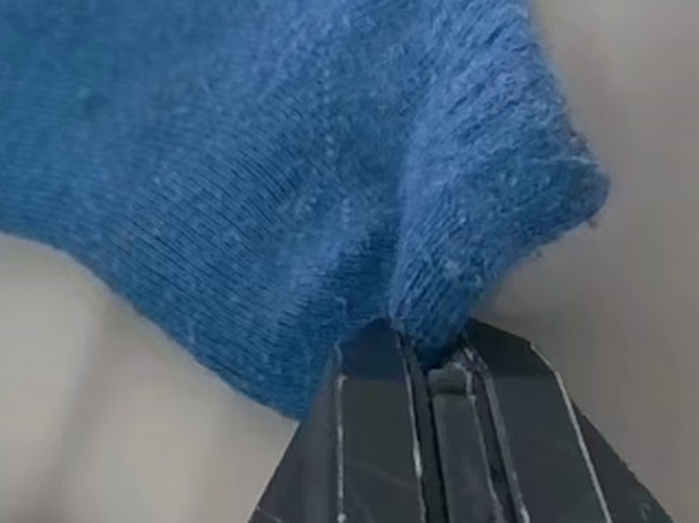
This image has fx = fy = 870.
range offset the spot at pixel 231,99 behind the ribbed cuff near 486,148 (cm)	3.0
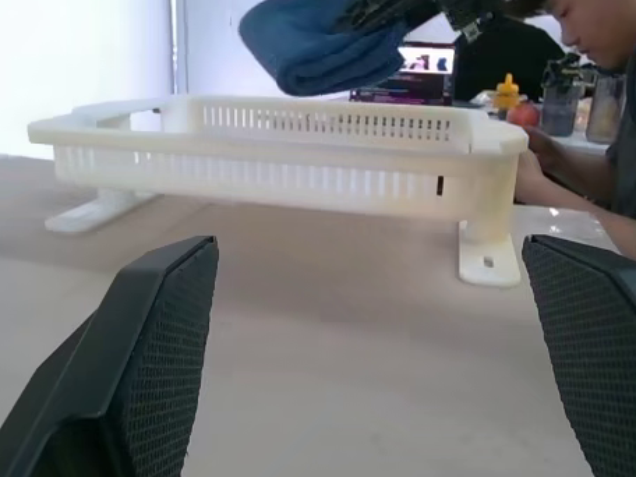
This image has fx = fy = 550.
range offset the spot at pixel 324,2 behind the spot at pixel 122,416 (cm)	27.7
